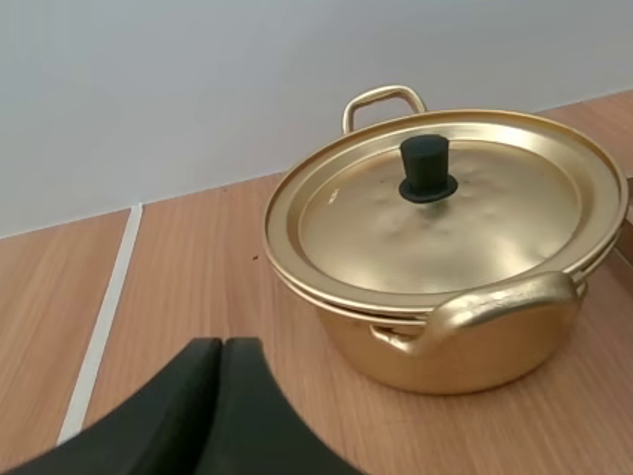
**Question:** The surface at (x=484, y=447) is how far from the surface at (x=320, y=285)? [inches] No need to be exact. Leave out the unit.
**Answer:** 4

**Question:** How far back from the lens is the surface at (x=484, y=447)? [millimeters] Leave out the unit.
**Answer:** 251

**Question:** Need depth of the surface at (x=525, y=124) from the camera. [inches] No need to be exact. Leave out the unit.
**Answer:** 13

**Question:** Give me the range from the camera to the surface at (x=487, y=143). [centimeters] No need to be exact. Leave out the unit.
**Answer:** 32

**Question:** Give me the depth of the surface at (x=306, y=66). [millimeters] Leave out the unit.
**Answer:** 450

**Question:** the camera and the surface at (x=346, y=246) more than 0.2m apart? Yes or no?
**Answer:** Yes

